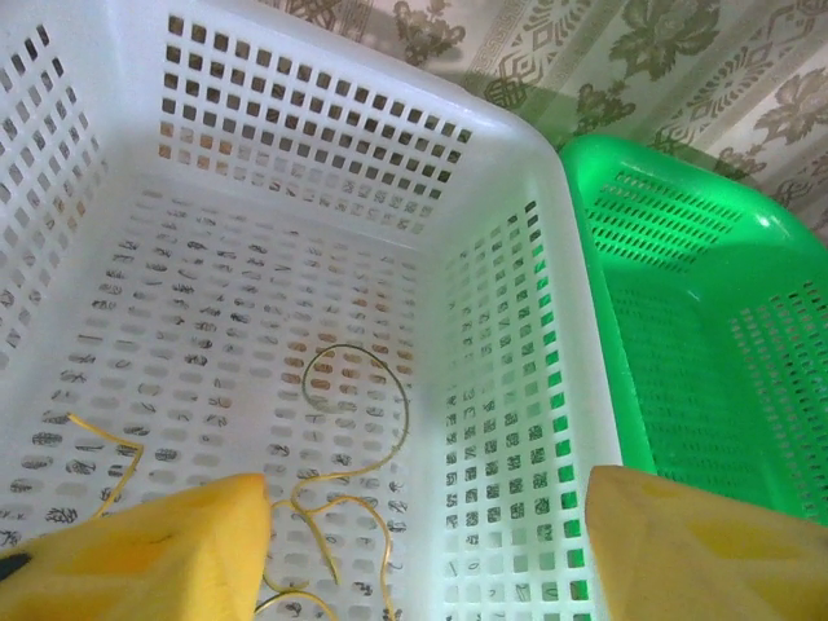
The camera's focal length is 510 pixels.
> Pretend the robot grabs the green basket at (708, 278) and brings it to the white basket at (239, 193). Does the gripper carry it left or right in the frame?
Left
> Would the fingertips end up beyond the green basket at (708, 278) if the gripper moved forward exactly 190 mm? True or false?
False
